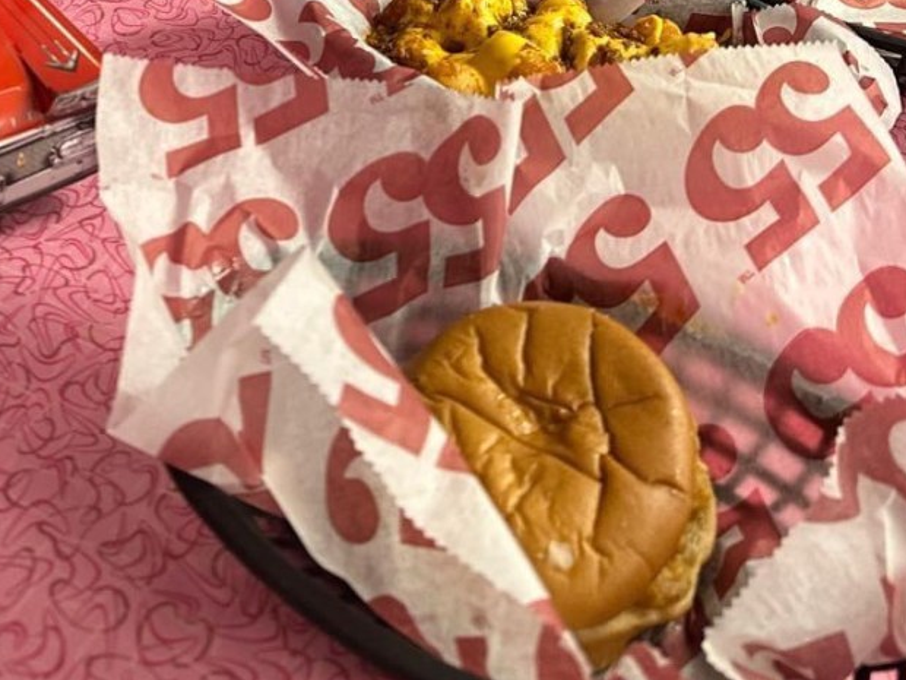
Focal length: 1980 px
Query: Figure out the length of the hamburger at (580, 461). Use centimetres. Answer in a sentence.
Result: The longest side of the hamburger at (580, 461) is approximately 10 cm.
Query: What's the depth of the hamburger at (580, 461) in this frame in centimetres? Answer in a sentence.
Result: From where the picture was taken, the hamburger at (580, 461) is about 57 cm away.
